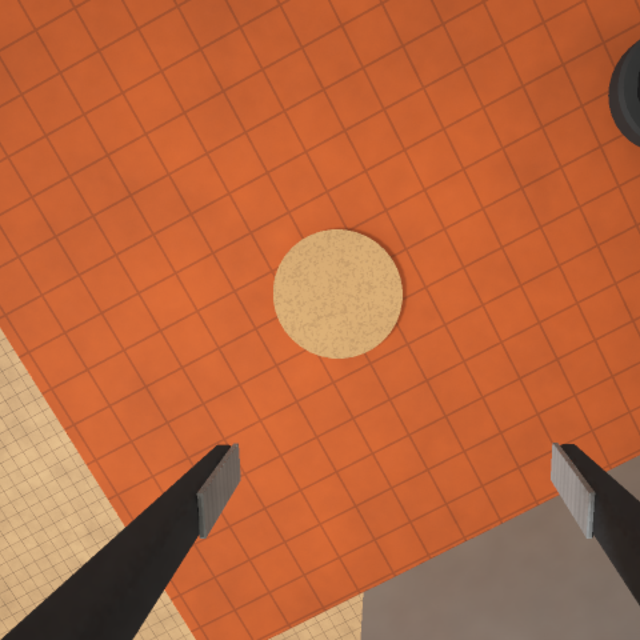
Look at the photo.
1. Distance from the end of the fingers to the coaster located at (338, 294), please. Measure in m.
0.294m.
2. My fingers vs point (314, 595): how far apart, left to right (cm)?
7.0cm to the left.
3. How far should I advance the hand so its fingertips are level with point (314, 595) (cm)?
28.0cm.
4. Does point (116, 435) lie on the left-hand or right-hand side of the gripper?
Left.
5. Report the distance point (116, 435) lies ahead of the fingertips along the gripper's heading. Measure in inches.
11.2in.
